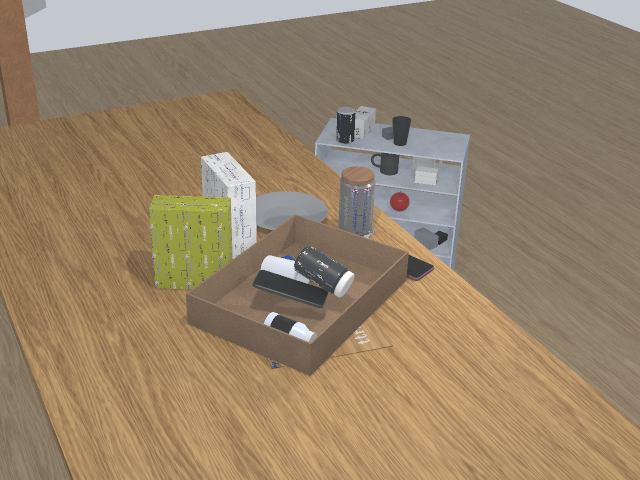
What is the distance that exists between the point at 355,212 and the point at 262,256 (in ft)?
0.865

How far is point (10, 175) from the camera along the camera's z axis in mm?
2374

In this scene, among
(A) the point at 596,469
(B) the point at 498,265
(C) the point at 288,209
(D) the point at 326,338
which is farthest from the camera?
(B) the point at 498,265

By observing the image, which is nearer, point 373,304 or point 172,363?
point 172,363

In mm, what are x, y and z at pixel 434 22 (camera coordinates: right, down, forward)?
(884, -1680, 6784)

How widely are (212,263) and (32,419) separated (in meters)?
1.344

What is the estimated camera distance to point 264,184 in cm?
236.3

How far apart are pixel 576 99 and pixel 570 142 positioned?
0.682m

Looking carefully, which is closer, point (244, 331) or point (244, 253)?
point (244, 331)

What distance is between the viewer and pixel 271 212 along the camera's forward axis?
87.33 inches

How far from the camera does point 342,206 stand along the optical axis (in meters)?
2.110

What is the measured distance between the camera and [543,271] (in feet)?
12.258

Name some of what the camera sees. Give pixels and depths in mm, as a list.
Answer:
- jar [323,271]: 1809 mm

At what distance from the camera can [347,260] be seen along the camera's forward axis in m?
2.032

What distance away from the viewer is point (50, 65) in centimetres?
576.6

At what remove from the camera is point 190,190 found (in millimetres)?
2323

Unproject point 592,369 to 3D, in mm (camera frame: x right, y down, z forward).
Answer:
(985, 468, 3176)

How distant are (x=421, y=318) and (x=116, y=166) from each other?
1042mm
